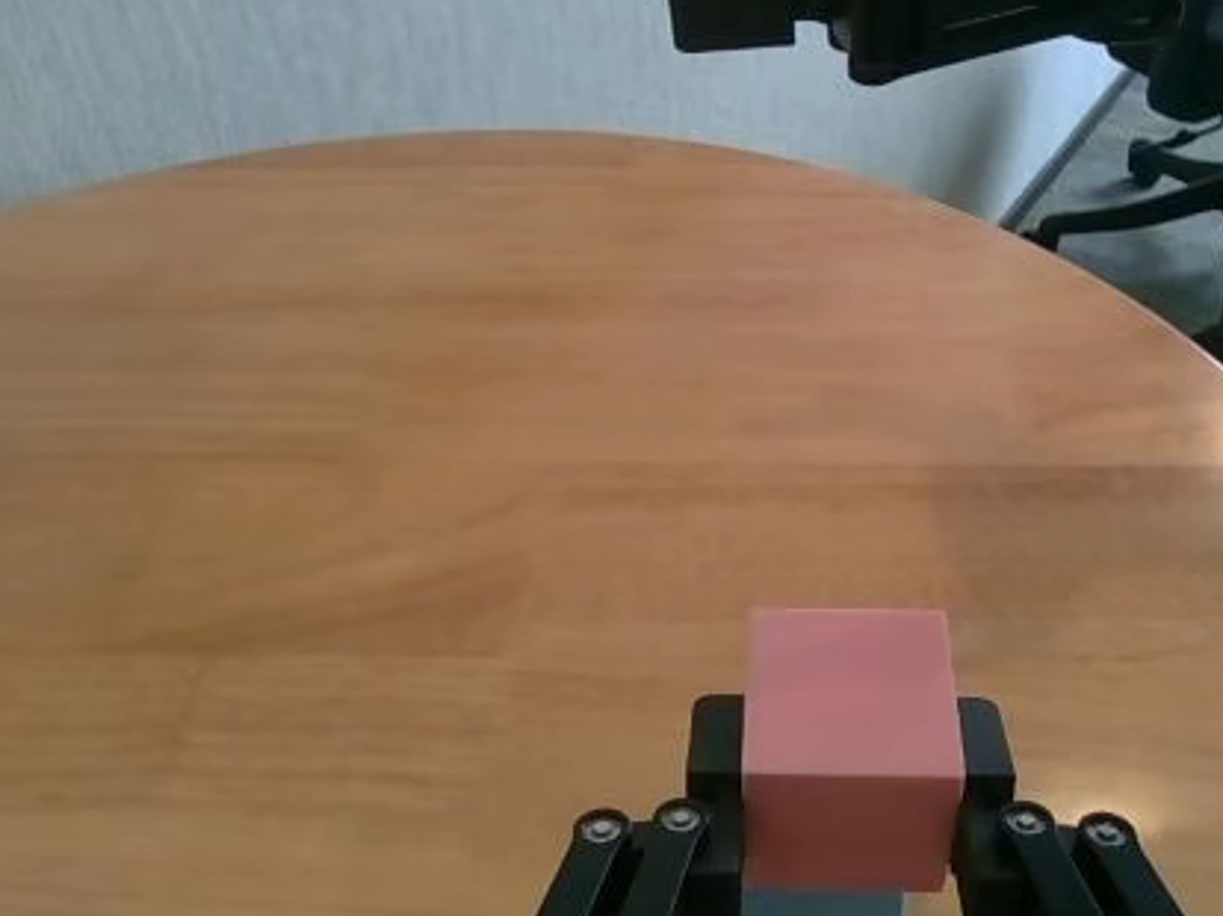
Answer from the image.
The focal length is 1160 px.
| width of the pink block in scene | 3.0 centimeters |
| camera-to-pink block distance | 16.1 centimeters |
